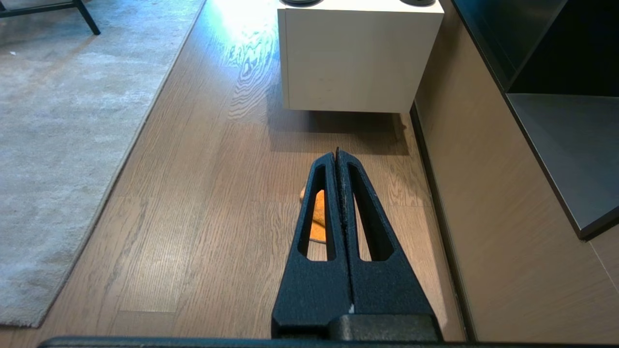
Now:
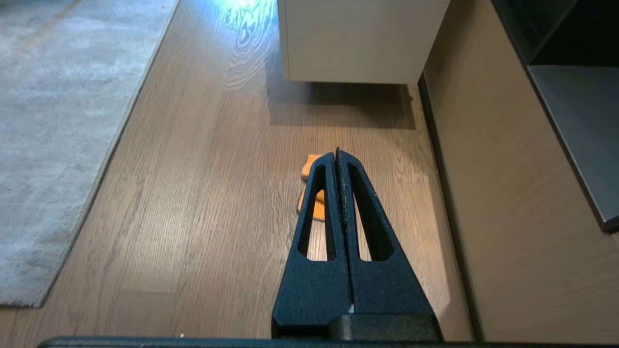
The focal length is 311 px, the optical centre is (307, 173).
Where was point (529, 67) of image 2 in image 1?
[507, 95]
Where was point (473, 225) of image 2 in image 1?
[466, 244]
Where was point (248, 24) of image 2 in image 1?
[251, 59]
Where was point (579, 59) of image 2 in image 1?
[550, 88]
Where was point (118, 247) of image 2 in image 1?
[119, 267]
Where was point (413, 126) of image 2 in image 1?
[406, 153]
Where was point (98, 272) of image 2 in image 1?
[99, 292]
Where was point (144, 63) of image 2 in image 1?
[152, 93]
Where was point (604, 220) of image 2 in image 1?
[580, 228]
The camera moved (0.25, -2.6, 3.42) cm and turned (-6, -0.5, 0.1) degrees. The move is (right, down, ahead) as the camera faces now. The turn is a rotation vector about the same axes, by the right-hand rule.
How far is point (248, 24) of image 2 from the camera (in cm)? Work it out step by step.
Match in image 1: (251, 59)
Lens distortion: small
Without the rotation = (251, 59) rotated by (6, 0.5, -0.1) degrees = (251, 21)
Disparity in x = 251 − 248 = 3 px, too small to triangulate
Depth ≈ 119.0 cm
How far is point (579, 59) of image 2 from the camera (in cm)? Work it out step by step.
Match in image 1: (550, 88)
Lens distortion: too large to triangulate
Depth ≈ 48.8 cm
